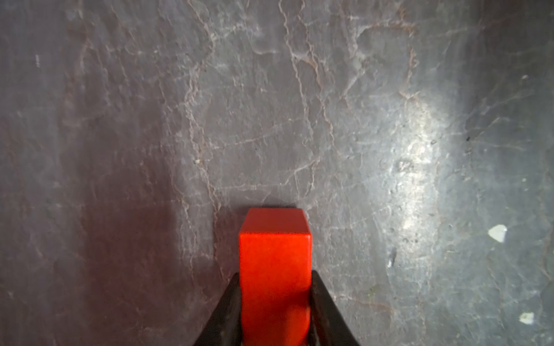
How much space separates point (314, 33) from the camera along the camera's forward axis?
0.323ft

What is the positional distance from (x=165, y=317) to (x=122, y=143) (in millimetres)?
103

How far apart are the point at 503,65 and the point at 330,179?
0.317 ft

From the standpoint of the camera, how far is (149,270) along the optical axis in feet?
0.393

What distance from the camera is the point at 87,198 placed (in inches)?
4.65

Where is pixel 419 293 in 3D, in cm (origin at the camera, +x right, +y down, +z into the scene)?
(8.0, 6.4, 10.8)

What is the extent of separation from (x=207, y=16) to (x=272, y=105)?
0.181 ft

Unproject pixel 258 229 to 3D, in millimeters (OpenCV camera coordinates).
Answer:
(-7, 22, 79)

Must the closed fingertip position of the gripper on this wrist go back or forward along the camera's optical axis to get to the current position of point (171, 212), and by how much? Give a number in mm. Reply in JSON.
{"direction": "forward", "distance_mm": 19}

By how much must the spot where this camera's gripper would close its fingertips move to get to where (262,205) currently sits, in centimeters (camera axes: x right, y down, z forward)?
(-0.7, -3.2, 1.4)

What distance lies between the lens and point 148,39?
10.5 centimetres

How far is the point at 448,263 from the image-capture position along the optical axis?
105 mm

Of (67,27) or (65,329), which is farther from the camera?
(65,329)

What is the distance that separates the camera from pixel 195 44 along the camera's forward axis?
0.104 meters

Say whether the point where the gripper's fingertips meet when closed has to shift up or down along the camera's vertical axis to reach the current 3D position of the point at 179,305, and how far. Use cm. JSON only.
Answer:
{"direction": "down", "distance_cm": 2.7}

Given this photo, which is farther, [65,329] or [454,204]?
[65,329]

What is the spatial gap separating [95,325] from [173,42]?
0.568 feet

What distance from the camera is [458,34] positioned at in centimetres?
9.4

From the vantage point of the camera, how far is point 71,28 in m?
0.108

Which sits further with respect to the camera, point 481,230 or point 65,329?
point 65,329

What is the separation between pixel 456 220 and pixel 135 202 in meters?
0.180

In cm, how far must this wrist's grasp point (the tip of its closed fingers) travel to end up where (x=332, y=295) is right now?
4.0

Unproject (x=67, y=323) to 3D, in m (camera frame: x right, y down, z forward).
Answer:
(-0.138, 0.095, 0.129)

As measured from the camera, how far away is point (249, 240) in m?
0.077

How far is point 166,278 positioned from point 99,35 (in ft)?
0.446
